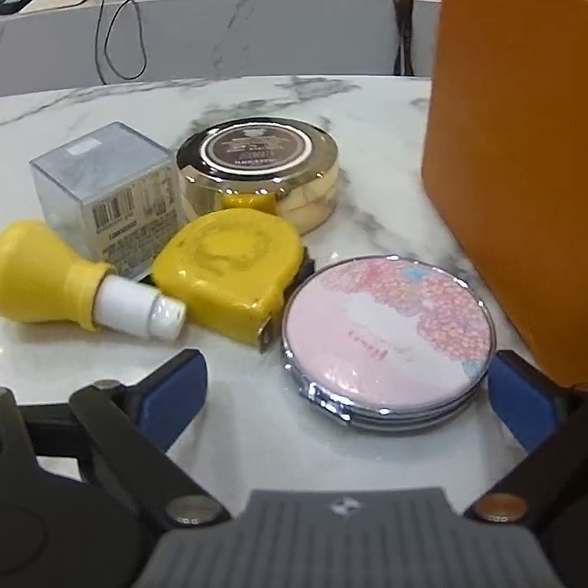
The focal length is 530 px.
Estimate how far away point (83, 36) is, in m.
1.144
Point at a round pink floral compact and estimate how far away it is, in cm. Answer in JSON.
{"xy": [386, 338], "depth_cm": 14.5}
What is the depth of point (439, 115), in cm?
22.8
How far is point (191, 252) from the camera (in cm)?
18.2
